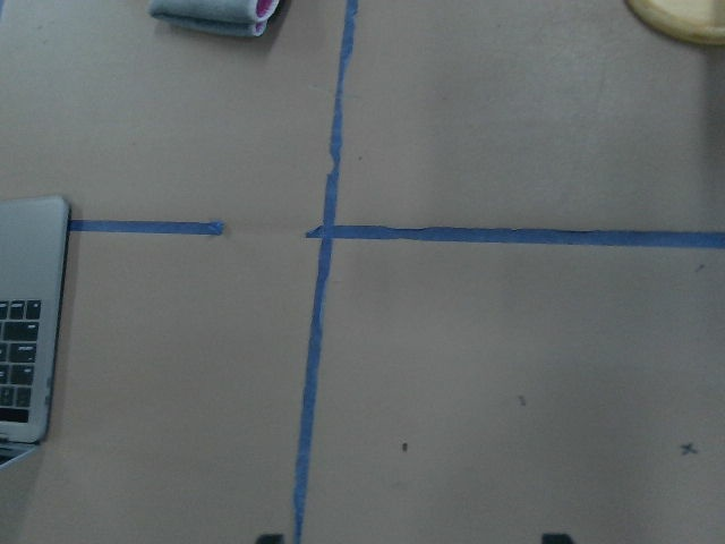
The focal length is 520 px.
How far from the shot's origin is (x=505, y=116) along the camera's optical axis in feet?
1.193

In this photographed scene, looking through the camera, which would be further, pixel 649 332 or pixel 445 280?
pixel 445 280

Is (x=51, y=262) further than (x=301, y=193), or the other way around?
(x=51, y=262)

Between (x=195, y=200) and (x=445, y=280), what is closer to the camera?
(x=445, y=280)

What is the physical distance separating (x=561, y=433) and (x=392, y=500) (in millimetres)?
116

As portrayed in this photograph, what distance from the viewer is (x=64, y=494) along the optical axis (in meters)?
0.421

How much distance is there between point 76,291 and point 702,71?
500mm

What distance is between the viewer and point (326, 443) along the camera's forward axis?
36.3 centimetres

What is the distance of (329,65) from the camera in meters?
0.414

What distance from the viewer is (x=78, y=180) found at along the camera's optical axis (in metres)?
0.473

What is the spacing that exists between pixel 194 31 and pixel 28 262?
0.825ft

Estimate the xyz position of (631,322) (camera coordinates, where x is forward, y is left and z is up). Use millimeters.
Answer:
(319, -163, -32)

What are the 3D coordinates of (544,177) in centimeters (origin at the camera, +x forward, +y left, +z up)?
(34.9, -12.0, 6.2)

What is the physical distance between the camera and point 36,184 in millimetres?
488

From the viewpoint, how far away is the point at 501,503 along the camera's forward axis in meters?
0.323

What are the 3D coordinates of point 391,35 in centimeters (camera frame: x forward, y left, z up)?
(40.1, -2.1, 18.0)

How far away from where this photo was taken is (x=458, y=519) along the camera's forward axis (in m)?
0.329

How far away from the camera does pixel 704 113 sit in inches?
12.83

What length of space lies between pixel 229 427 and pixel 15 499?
0.211 metres

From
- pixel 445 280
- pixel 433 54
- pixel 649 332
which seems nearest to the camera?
pixel 649 332

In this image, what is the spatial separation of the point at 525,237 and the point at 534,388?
97 mm

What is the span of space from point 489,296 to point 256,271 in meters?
0.176

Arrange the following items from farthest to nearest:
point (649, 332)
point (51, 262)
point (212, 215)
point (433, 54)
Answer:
point (51, 262) → point (212, 215) → point (433, 54) → point (649, 332)
